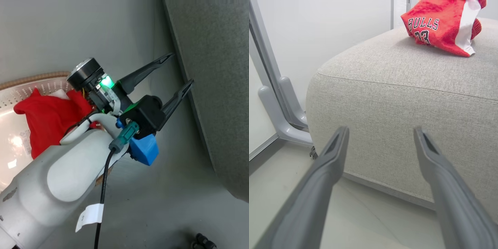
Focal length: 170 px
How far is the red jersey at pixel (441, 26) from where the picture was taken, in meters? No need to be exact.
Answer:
0.27 meters
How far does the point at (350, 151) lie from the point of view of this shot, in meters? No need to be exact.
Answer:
0.34 meters
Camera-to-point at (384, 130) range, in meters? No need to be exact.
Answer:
0.27 meters
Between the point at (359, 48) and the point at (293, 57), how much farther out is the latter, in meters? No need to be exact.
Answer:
0.22 meters
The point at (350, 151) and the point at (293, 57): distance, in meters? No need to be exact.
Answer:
0.44 meters
